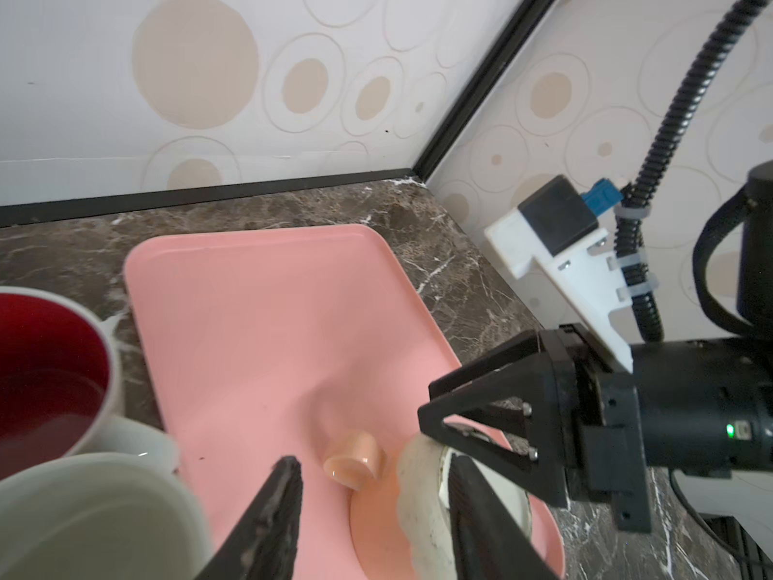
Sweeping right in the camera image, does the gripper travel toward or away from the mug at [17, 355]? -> away from
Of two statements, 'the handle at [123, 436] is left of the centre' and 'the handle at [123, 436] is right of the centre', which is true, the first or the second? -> the first
